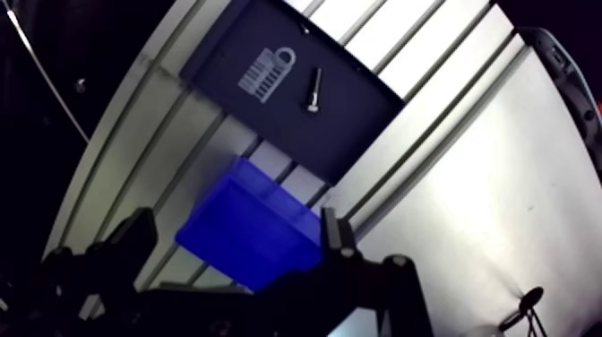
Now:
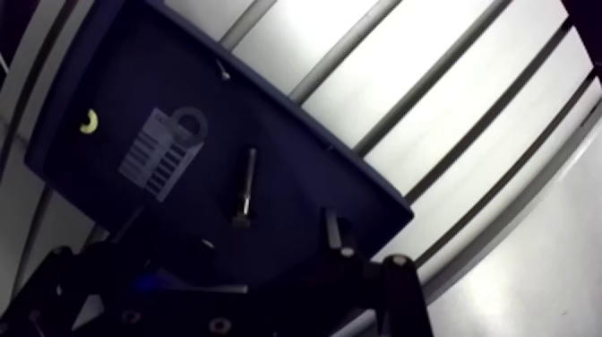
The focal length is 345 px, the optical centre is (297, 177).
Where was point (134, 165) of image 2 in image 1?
[249, 80]
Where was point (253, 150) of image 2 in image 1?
[319, 69]
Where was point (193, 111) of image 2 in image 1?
[287, 50]
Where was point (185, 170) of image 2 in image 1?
[280, 83]
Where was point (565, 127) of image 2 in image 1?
[498, 64]
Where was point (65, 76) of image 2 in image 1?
[219, 25]
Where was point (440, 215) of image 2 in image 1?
[423, 114]
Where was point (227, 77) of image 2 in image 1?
[307, 32]
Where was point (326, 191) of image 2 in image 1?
[357, 94]
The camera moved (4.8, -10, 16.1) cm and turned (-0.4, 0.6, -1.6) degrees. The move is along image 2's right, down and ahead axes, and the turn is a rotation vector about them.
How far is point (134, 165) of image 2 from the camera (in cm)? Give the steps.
In image 1: (249, 80)
Lens distortion: too large to triangulate
Depth ≈ 19.4 cm
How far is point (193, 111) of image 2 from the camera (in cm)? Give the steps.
In image 1: (287, 50)
Lens distortion: too large to triangulate
Depth ≈ 18.1 cm
